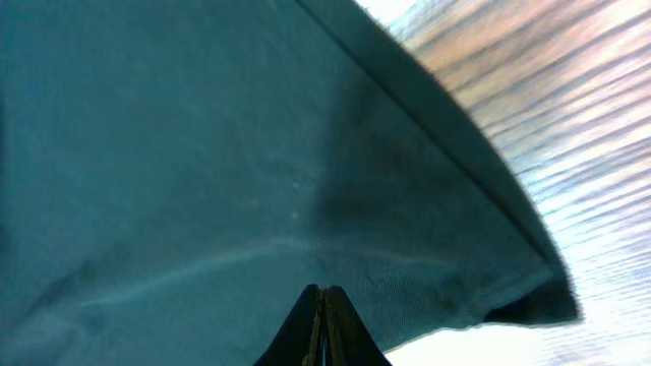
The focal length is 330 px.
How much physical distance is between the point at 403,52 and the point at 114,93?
0.132 meters

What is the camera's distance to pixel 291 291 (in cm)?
18.1

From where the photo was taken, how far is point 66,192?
0.191m

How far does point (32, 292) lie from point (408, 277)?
275 mm

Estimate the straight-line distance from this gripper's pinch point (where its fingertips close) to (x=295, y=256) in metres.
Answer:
0.076

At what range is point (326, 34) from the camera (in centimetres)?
12.1

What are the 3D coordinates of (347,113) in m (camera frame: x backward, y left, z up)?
(-0.132, -0.010, 0.027)

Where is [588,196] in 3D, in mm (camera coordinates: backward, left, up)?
(-123, -100, -6)

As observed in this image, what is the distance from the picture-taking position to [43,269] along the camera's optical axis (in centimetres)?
23.0

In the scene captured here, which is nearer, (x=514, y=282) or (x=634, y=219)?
(x=634, y=219)

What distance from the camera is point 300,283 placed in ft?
0.578

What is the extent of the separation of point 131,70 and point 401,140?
123 millimetres

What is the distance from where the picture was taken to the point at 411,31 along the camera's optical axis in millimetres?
114

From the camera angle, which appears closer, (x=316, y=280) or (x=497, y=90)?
(x=497, y=90)

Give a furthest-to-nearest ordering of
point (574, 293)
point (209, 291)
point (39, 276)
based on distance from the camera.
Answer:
point (39, 276), point (209, 291), point (574, 293)

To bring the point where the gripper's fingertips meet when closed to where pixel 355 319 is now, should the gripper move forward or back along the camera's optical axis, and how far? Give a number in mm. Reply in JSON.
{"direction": "back", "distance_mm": 25}

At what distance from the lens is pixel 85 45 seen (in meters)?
0.147

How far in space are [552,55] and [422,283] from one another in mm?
107

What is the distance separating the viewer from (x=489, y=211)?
134mm

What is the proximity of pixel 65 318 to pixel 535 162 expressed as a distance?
0.317 meters

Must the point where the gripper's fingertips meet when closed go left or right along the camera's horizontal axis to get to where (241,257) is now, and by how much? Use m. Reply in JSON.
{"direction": "left", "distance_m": 0.044}

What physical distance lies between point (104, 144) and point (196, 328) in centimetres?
12.9

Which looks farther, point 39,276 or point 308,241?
point 39,276

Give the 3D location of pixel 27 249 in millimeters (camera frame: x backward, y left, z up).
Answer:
(-224, 202, -47)

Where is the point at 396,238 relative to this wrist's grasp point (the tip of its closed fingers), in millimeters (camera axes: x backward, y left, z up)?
(-56, -34, 9)

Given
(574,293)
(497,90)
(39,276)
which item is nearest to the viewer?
(497,90)

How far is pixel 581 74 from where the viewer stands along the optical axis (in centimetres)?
10.8
